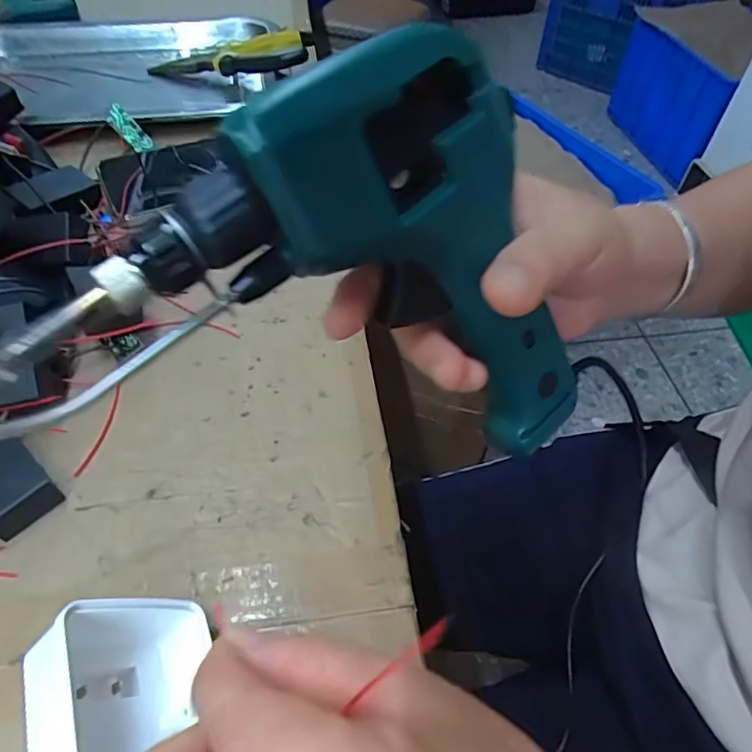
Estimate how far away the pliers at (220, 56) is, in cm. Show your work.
Opposite edges: (150, 75), (313, 39)
Actual size across the line of sight ≈ 15.4 cm
Apparent size = √((313 − 150)² + (75 − 39)²) = 167 px
Focal length ≈ 550 px
Depth = focal length × actual size / apparent size = 550 × 15.4 / 167 = 50.7 cm
